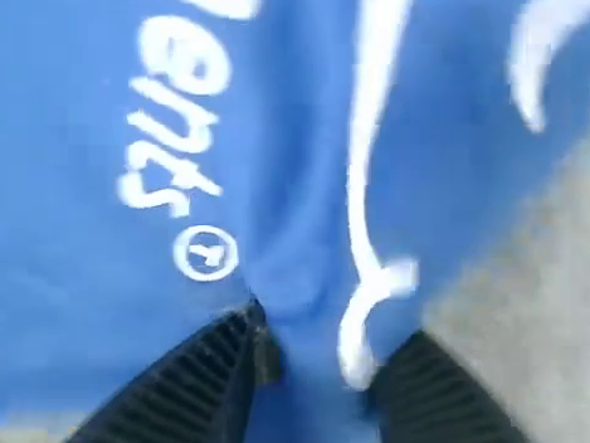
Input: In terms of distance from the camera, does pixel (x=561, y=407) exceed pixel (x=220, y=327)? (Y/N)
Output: Y
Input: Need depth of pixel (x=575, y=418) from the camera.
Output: about 18.6 cm
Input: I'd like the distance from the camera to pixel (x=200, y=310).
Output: about 13.7 cm
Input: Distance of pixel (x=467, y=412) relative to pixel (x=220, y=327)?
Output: about 5.0 cm
